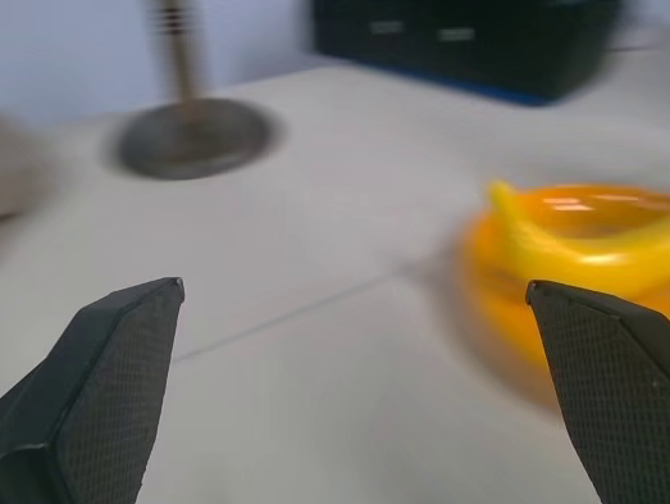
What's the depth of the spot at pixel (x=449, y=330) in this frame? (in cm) 26.0 centimetres
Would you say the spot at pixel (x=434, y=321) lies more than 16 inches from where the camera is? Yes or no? No
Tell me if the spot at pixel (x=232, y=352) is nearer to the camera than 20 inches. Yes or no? Yes
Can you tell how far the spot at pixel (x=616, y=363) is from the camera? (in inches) 3.0 inches
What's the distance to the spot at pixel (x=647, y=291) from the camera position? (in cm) 27.6 centimetres
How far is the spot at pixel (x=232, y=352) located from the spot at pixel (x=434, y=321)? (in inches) 4.2 inches
